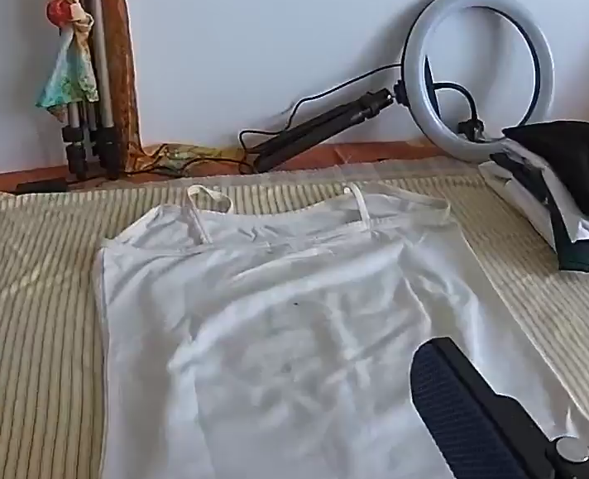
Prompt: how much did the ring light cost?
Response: I can't tell what the ring light cost from a photo.

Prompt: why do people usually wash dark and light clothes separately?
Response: Dye from dark clothes can bleed in the wash and stain the lighter ones.

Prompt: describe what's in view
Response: A white strappy top is laid flat on a cream striped cover, with a ring light, a folded black tripod and a pile of dark and white fabric behind it near a pale wall, and a dark gripper part at the lower right.

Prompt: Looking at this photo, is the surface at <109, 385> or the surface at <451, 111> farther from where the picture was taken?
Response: surface at <451, 111>

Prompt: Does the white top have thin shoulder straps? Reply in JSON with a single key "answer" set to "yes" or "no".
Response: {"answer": "yes"}

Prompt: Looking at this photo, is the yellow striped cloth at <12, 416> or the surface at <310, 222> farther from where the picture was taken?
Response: surface at <310, 222>

